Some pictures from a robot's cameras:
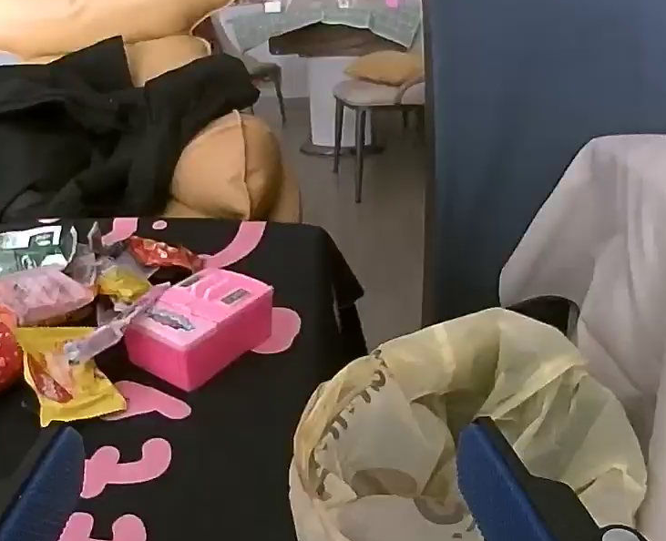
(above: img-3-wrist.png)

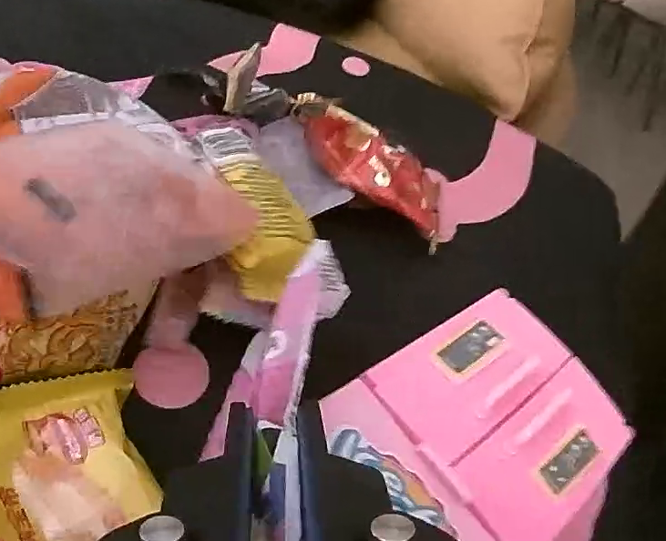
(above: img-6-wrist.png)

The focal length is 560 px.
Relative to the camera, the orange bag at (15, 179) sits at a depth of 144 mm.
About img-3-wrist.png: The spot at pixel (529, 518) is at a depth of 81 mm.
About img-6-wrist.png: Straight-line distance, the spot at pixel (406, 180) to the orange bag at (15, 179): 172 mm.
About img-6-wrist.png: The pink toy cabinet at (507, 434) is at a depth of 153 mm.
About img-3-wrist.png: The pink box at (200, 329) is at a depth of 412 mm.
